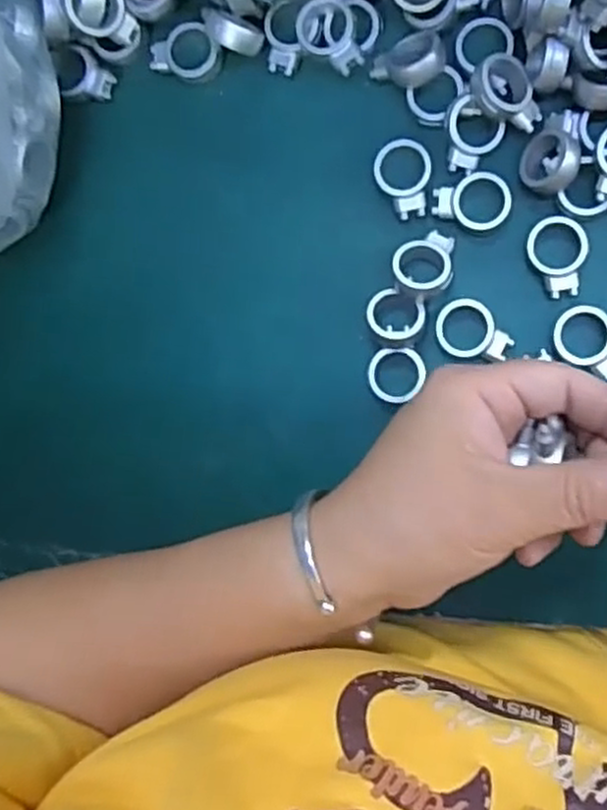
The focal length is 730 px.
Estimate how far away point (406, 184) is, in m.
0.321
